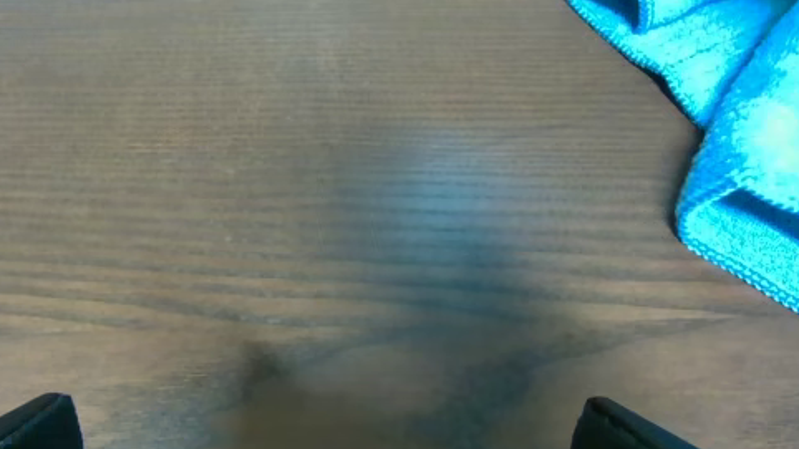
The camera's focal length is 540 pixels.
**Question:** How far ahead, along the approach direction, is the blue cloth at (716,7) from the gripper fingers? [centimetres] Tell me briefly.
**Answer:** About 19.2 cm, forward only.

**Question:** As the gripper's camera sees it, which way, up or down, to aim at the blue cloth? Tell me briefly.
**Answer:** That's a move up.

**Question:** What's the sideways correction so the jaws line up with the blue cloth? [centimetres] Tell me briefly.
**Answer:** 18.0 cm right, roughly.

